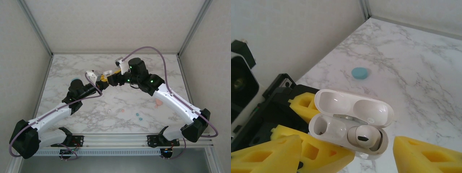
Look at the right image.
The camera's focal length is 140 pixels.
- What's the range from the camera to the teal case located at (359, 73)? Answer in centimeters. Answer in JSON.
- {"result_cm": 51.7}
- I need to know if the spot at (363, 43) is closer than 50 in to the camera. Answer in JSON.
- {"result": true}
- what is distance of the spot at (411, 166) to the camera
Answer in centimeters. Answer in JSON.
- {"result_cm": 6.8}
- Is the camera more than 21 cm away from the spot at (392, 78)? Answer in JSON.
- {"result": true}
